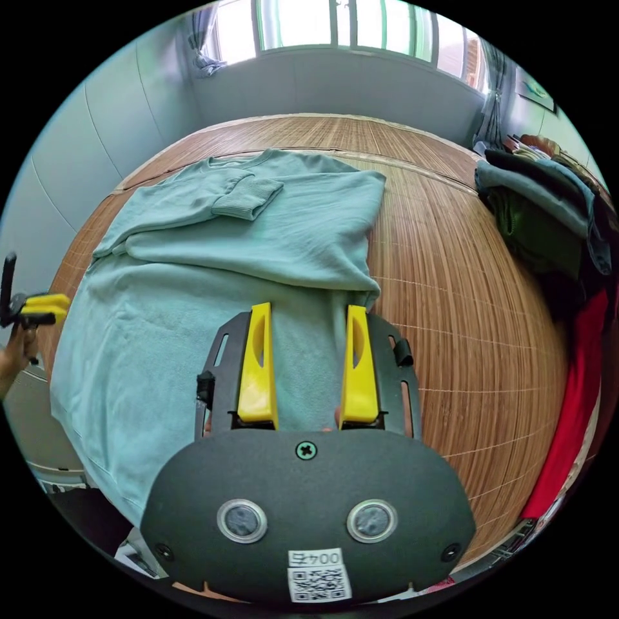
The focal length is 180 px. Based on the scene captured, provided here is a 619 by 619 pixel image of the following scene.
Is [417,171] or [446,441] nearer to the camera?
[446,441]

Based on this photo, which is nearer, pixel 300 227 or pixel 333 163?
pixel 300 227

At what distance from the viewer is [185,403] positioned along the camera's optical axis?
13.4cm

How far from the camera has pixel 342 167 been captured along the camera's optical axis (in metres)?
0.25

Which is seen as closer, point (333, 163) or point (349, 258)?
point (349, 258)

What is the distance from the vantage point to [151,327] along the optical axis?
0.530 feet

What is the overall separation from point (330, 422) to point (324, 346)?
0.06 meters

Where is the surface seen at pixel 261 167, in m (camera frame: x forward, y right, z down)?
(0.278, -0.096, -0.292)

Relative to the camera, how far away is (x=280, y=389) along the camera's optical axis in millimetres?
142

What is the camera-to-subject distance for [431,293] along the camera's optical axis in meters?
0.18

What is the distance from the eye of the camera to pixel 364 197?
21.1cm

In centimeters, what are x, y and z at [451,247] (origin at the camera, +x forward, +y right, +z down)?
(20.3, 20.5, -9.7)

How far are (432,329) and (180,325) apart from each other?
0.877 ft

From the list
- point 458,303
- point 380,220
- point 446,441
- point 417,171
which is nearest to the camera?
point 446,441

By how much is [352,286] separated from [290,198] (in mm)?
175

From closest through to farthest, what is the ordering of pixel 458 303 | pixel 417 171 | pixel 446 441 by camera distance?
pixel 446 441, pixel 458 303, pixel 417 171

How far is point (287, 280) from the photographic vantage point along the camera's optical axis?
16.7cm

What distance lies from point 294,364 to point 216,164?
480 millimetres

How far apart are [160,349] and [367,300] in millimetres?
224

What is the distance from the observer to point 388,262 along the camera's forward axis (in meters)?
0.19

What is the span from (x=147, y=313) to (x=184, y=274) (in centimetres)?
6.9

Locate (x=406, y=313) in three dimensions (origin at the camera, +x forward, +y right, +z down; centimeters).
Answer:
(16.8, 9.9, -0.2)

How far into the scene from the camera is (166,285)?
179 millimetres
